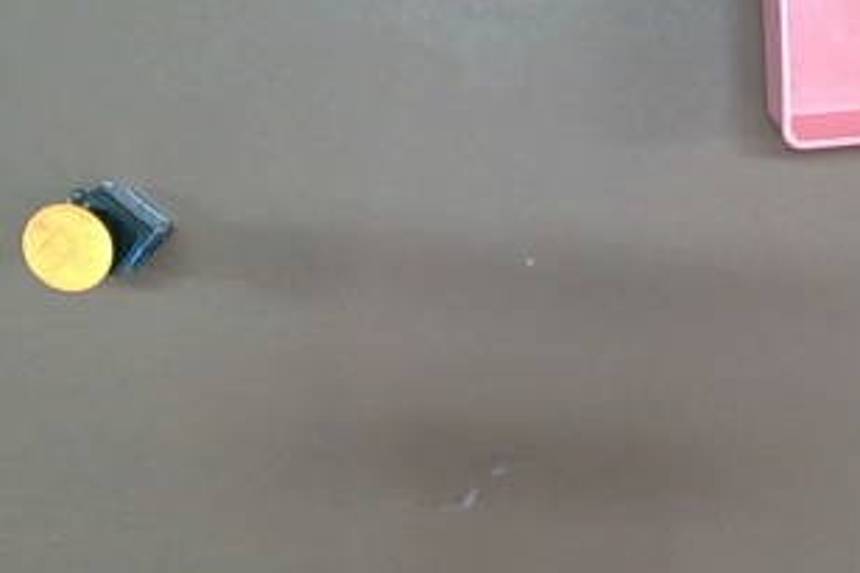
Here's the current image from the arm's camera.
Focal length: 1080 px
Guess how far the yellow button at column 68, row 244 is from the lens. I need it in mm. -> 474 mm.
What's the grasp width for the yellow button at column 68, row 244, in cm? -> 3.8 cm.
